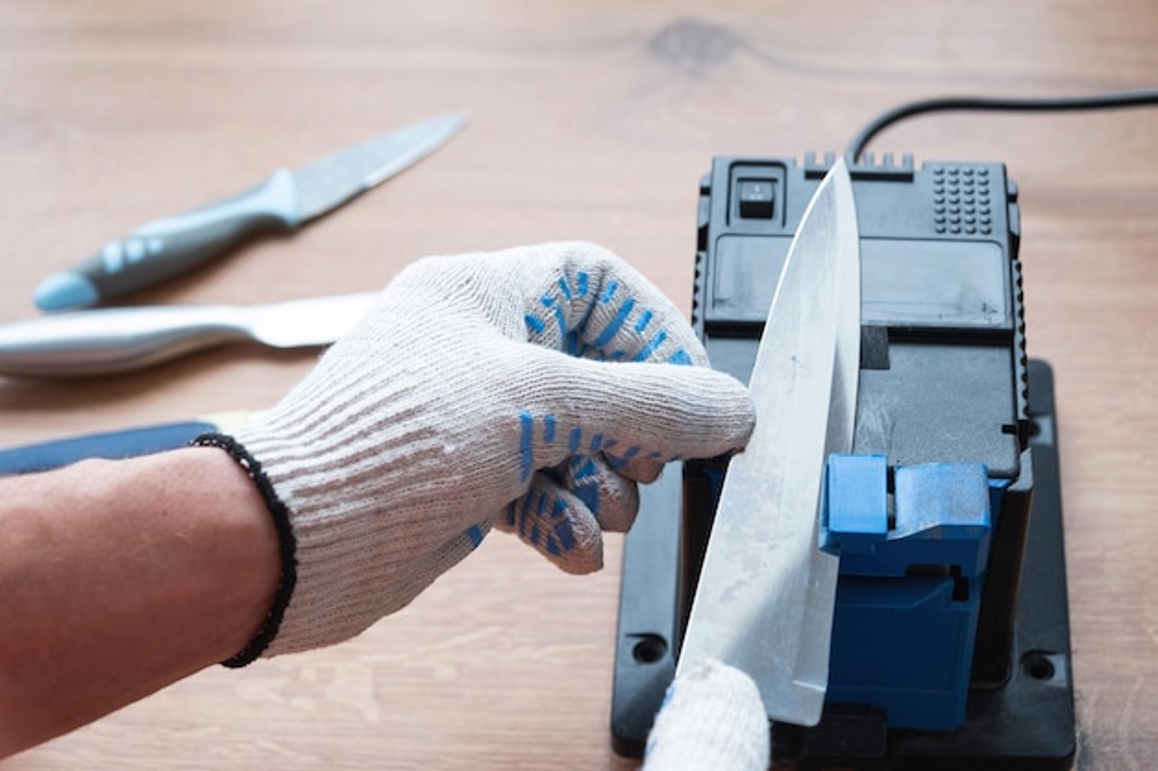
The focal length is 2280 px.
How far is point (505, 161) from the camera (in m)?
0.990
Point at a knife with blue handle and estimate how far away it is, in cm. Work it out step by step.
Location: (241, 219)
Endpoints: (37, 304), (463, 122)
Apparent span = sqrt((463 - 37)^2 + (304 - 122)^2) = 463 px
Real span ≈ 19.6 cm
Distance = focal length * real span / apparent span = 2280 * 19.6 / 463 = 96.5 cm
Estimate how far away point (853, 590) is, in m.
0.737
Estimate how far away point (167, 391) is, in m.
0.926
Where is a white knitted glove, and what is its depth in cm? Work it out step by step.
Location: (476, 429)
Endpoints: (228, 662), (683, 322)
Apparent span = sqrt((683 - 228)^2 + (662 - 322)^2) = 568 px
Real span ≈ 18.4 cm
Distance = focal length * real span / apparent span = 2280 * 18.4 / 568 = 73.9 cm
